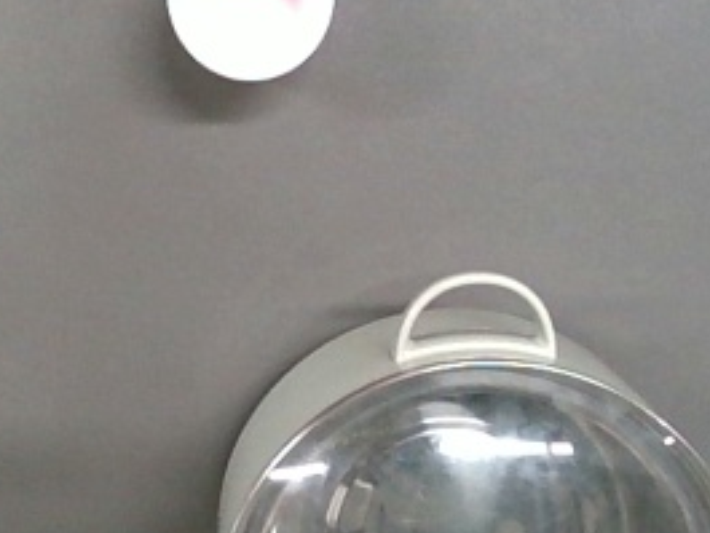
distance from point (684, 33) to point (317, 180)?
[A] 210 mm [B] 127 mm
A
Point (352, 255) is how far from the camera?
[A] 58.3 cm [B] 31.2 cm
A
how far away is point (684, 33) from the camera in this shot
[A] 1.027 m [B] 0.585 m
B
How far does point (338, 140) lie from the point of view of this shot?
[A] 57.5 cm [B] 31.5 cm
A
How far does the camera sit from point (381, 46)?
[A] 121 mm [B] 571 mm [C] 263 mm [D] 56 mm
B
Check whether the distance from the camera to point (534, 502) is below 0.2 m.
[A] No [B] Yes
A
